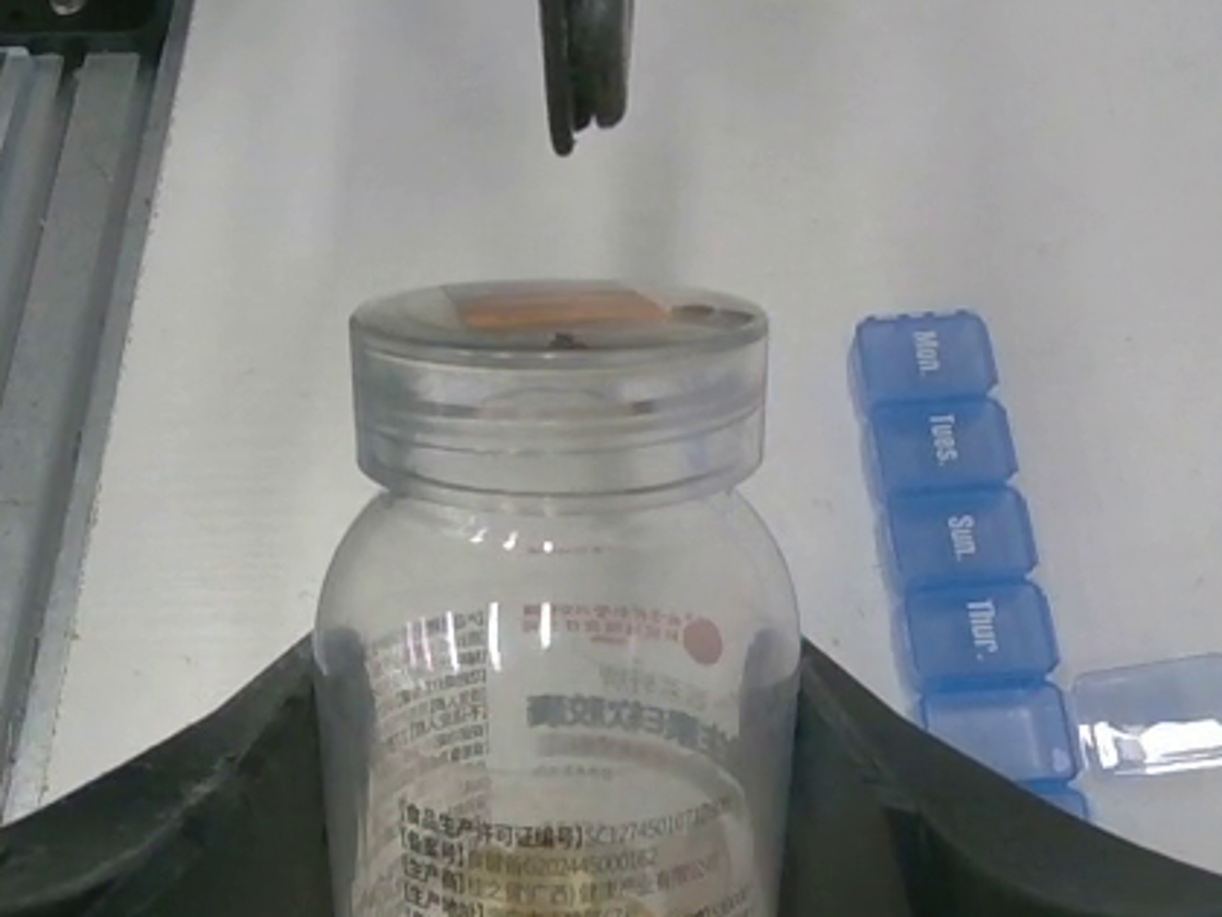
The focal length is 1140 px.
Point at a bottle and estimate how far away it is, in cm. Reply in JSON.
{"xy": [557, 775], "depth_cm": 9.9}
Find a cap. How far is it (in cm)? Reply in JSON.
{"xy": [557, 359], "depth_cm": 9.1}
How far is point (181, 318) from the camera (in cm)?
37.9
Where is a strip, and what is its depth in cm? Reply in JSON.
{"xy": [961, 537], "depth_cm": 31.6}
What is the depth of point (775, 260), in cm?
37.9
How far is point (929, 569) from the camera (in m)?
0.314
